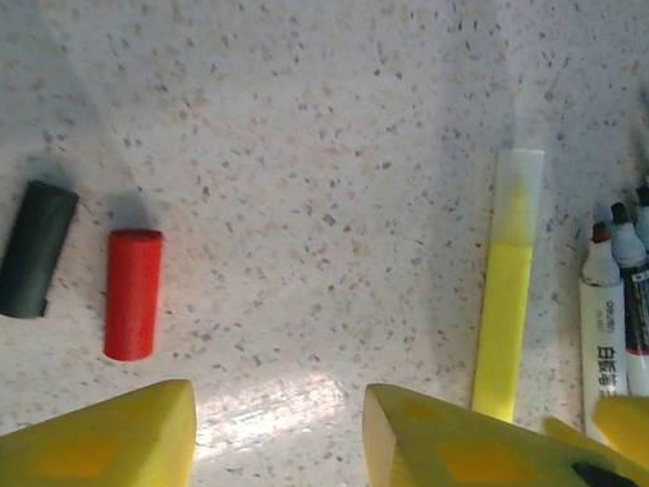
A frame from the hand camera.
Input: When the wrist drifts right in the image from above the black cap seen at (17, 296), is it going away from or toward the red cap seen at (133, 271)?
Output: toward
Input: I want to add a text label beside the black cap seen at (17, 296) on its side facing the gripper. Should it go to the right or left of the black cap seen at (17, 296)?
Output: right
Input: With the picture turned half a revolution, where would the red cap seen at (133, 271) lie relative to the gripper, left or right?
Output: right
